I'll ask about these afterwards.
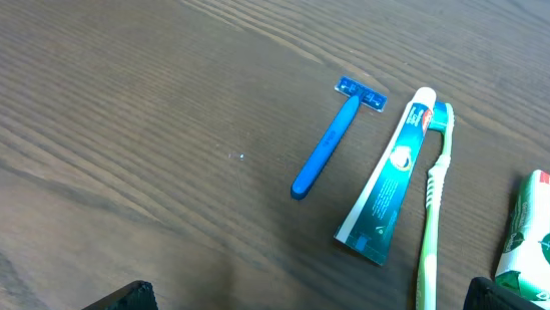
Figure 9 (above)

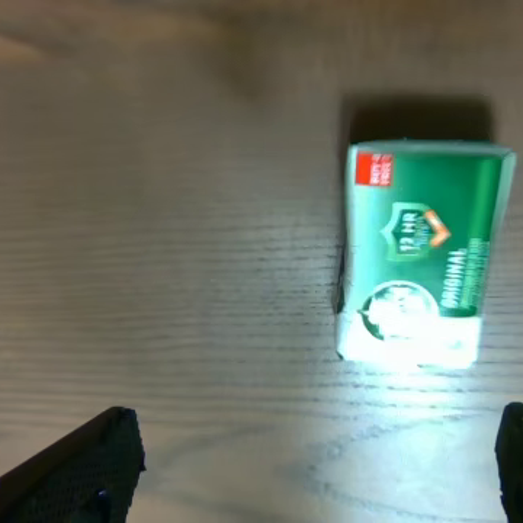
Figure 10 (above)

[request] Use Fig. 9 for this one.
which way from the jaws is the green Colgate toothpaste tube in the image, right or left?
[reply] right
